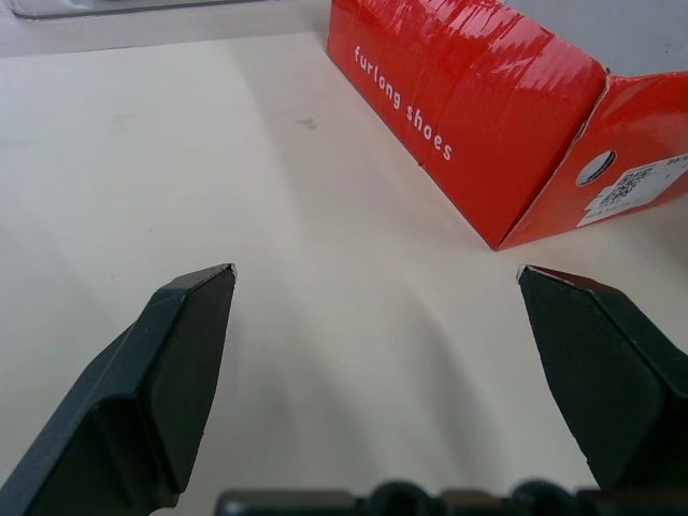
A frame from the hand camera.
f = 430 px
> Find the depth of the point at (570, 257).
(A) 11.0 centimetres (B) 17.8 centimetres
(B) 17.8 centimetres
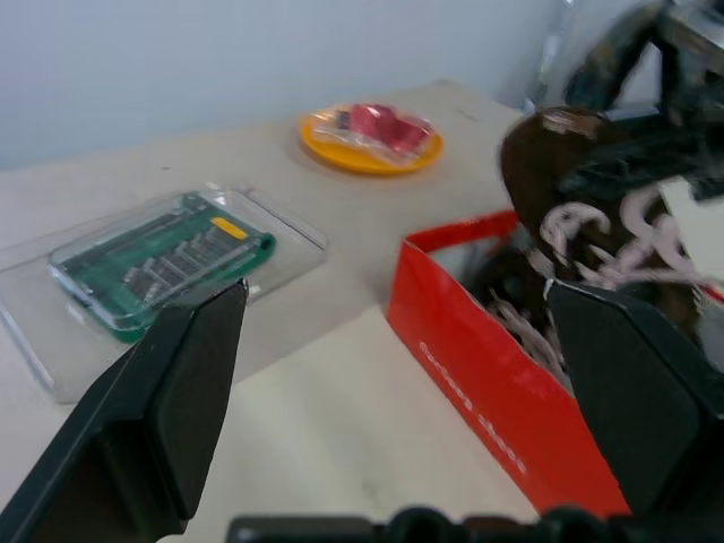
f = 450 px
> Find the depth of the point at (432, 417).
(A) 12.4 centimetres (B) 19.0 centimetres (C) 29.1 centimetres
(C) 29.1 centimetres
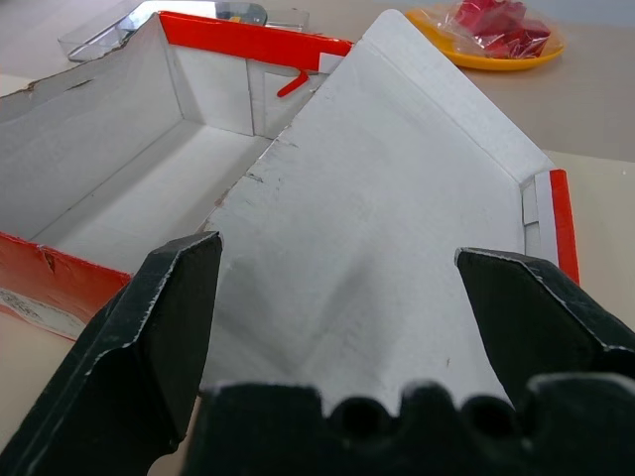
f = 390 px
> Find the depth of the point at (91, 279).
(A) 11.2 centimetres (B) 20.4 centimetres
(A) 11.2 centimetres
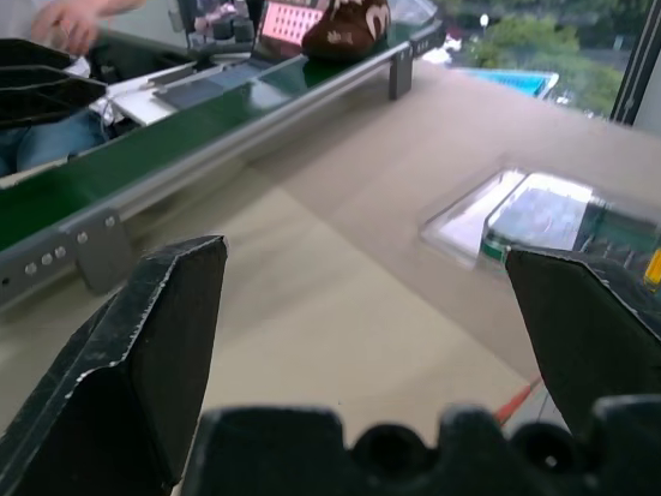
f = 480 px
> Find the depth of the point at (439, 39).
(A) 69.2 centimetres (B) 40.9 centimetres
(A) 69.2 centimetres
